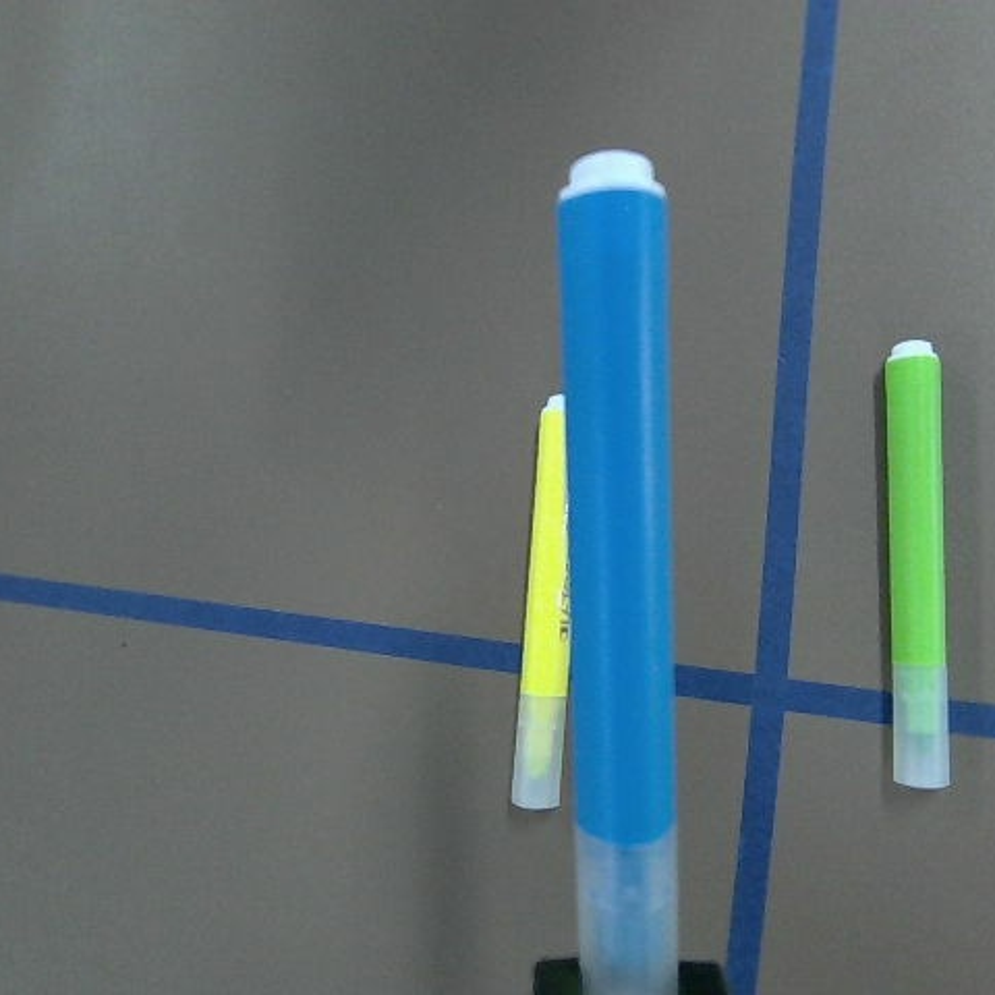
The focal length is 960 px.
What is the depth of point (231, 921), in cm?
32.7
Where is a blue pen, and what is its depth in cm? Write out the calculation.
Pixel: (618, 539)
Opposite edges: (570, 575), (670, 572)
Span in pixels = sqrt((670 - 570)^2 + (575 - 572)^2) = 100 px
Real span: about 1.4 cm
Depth = focal length * real span / span in pixels = 960 * 1.4 / 100 = 13.4 cm
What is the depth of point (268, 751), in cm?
33.0
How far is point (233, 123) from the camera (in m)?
0.36
